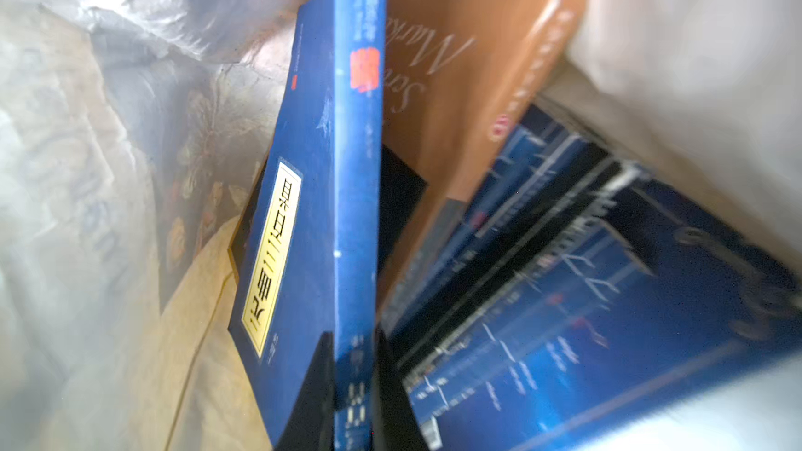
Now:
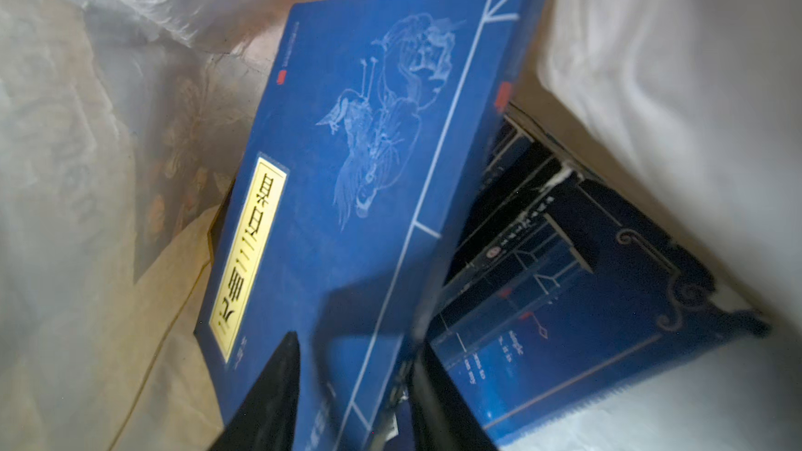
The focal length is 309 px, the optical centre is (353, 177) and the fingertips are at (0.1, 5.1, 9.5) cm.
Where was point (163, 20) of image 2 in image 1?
[174, 37]
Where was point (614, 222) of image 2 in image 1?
[676, 222]
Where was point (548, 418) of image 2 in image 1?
[611, 428]
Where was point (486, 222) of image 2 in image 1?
[538, 229]
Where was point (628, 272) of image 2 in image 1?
[693, 273]
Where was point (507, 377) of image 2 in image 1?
[561, 386]
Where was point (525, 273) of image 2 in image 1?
[576, 278]
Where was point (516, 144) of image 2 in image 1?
[569, 147]
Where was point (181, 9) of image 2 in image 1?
[193, 25]
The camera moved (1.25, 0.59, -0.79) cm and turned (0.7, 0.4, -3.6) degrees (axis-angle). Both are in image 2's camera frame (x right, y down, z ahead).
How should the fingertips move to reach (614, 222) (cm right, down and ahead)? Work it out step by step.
In image 1: (676, 222)
Lens distortion: small
Without the rotation = (676, 222) rotated by (-0.7, -0.4, 3.6) degrees = (669, 246)
Shift in x = 669 − 614 = 55 px
Pixels from centre = 669 − 353 = 316 px
Depth = (focal length × move right − pixels from centre × move ahead) ÷ shift = (309 × 1.25 − 316 × (-0.79)) ÷ 55 = (386.25 − (-249.64)) ÷ 55 = 635.89 ÷ 55 = 11.6 cm
Right of the camera = (x − centre x) × depth ÷ focal length = (614 − 353) × 11.6 ÷ 309 = 9.8 cm
Down from the camera = (y − centre y) × depth ÷ focal length = (222 − 177) × 11.6 ÷ 309 = 1.7 cm
From the fingertips = (right, down, depth) − fingertips = (9.8, 1.7, 11.6) − (0.1, 5.1, 9.5) = (9.7, -3.4, 2.1) cm
Between the fingers? no
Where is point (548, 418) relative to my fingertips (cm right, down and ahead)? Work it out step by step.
In image 1: (611, 428)
Lens distortion: small
Without the rotation = (611, 428) rotated by (-0.7, -0.4, 3.6) degrees = (594, 449)
Shift in x = 594 − 548 = 46 px
Pixels from centre = 594 − 353 = 241 px
Depth = (focal length × move right − pixels from centre × move ahead) ÷ shift = (309 × 1.25 − 241 × (-0.79)) ÷ 46 = (386.25 − (-190.39)) ÷ 46 = 576.64 ÷ 46 = 12.5 cm
Right of the camera ≈ 7.9 cm
Down from the camera ≈ 9.1 cm
From the fingertips = (right, down, depth) − fingertips = (7.9, 9.1, 12.5) − (0.1, 5.1, 9.5) = (7.8, 4.0, 3.0) cm
Between the fingers? no
